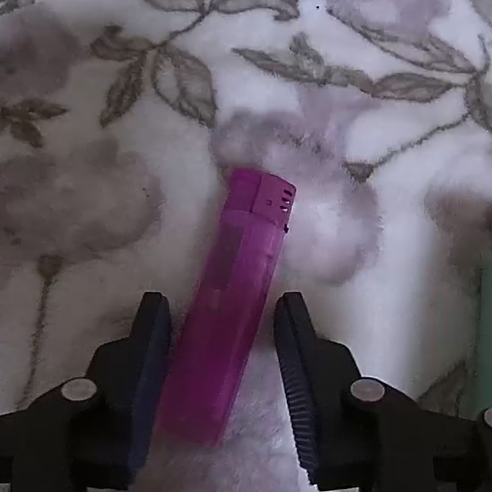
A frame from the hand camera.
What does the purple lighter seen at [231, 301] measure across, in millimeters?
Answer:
19 millimeters.
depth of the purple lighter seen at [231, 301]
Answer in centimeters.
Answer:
11.8 centimeters.
